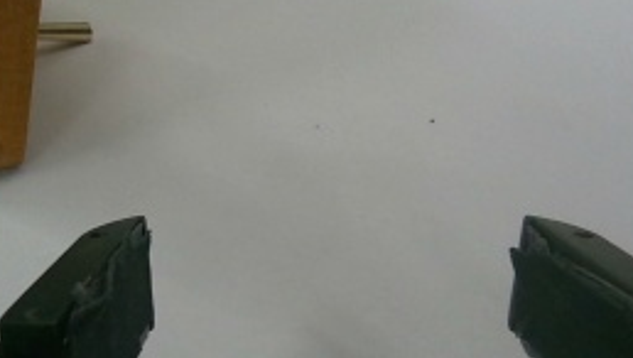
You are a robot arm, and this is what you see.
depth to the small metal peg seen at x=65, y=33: 0.224 m
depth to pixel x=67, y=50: 0.224 m
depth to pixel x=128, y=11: 0.245 m
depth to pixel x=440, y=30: 0.241 m
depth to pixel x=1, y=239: 0.162 m
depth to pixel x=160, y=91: 0.209 m
